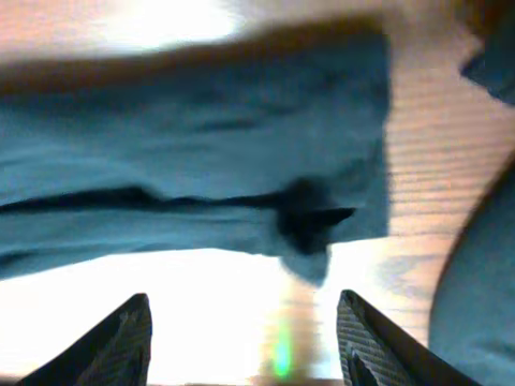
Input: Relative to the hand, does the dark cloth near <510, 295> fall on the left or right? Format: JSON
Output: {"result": "right"}
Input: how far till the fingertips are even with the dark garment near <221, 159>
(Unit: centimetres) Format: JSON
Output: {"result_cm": 7.5}
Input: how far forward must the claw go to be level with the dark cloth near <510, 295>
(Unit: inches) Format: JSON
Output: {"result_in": 3.2}
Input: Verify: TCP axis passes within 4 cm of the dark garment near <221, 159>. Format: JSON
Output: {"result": true}
